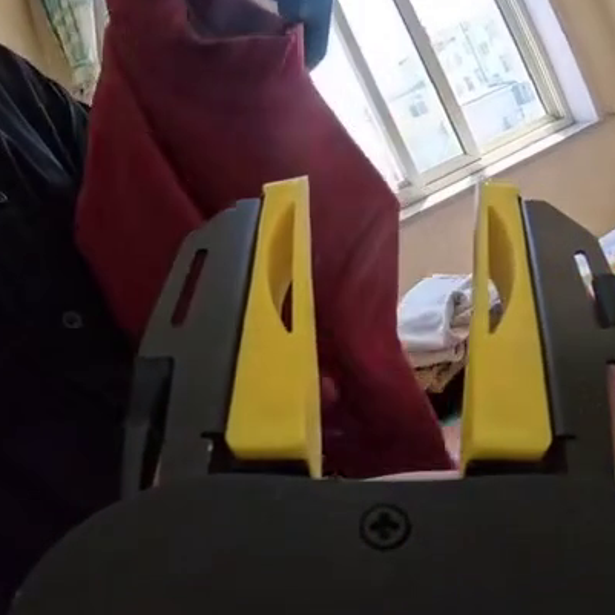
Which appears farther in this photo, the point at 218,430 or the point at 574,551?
the point at 218,430

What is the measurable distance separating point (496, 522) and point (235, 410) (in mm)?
44

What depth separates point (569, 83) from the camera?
1364mm

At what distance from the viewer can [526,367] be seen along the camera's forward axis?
7.0 cm

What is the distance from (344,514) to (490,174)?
5.301 feet

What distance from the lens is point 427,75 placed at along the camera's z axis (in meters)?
1.478

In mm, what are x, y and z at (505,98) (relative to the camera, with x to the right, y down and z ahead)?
(832, -859, 1526)

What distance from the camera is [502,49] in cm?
146.6

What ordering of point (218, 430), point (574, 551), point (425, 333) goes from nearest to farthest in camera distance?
point (574, 551)
point (218, 430)
point (425, 333)

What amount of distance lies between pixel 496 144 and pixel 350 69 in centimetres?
68.0

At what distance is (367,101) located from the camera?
148.6 centimetres

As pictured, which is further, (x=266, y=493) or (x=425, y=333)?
(x=425, y=333)

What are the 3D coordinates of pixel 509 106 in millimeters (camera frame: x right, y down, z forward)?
(855, -828, 1536)

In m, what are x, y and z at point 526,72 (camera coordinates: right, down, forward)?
(0.943, -0.986, 1.490)

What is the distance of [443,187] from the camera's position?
1.530 m

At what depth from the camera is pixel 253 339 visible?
0.082m

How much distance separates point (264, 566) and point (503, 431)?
4.1cm

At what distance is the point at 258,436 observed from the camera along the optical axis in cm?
7.1

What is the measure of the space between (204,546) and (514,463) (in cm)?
4.7

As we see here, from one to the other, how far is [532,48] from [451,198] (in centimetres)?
83.1

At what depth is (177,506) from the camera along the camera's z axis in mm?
57

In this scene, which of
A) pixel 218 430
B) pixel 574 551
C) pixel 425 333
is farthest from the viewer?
pixel 425 333

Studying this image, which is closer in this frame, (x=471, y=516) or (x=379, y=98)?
(x=471, y=516)
